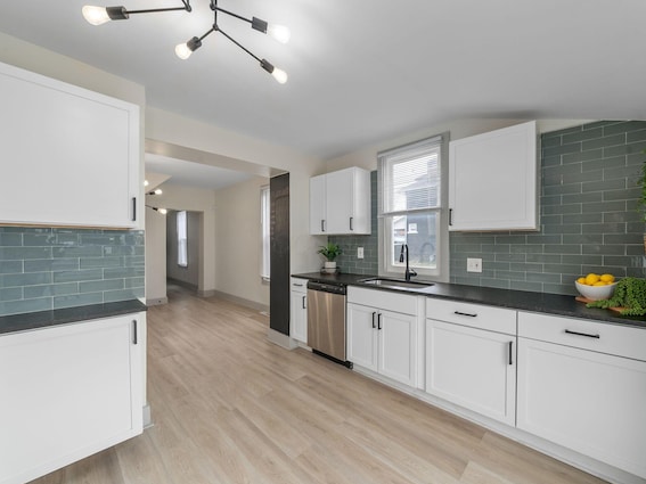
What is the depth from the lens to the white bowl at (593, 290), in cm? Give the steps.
Edges: (575, 286), (615, 287)
Physical size across the line of sight ~ 26.1 cm
Apparent size = sqrt((615 - 575)**2 + (287 - 286)**2) = 40 px
Focal length ~ 270 px
Depth = focal length * physical size / apparent size = 270 * 26.1 / 40 = 176.2 cm
